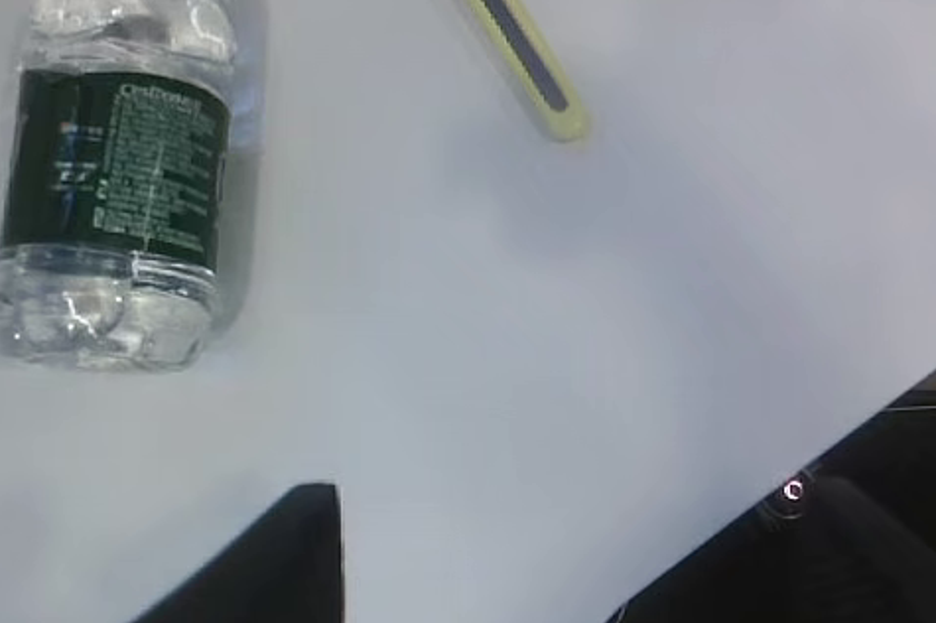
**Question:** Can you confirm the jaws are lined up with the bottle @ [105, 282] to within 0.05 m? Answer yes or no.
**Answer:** No.

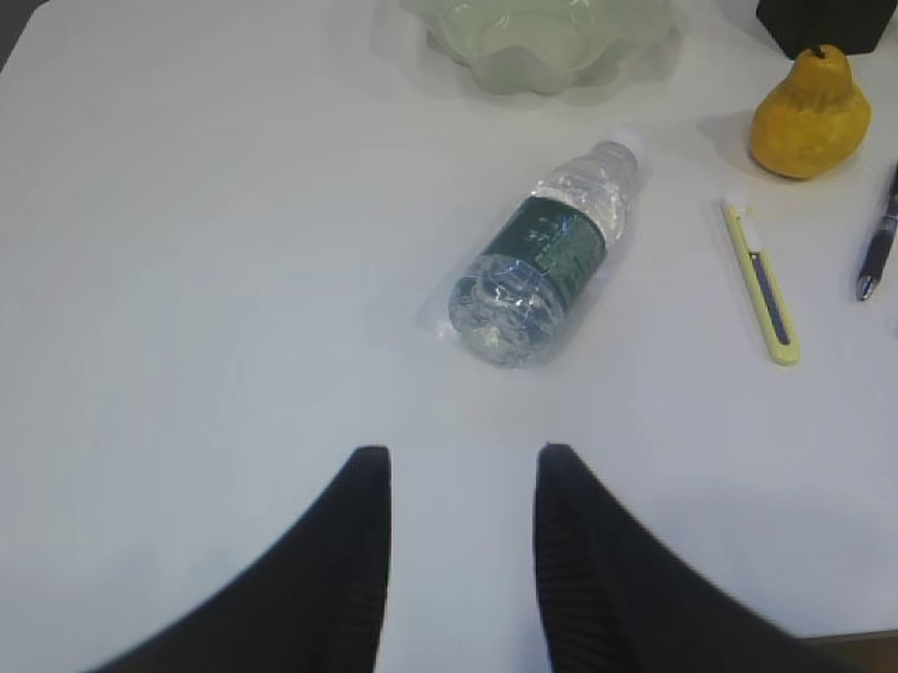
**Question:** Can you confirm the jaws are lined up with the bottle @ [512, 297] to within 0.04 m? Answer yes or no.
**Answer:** No.

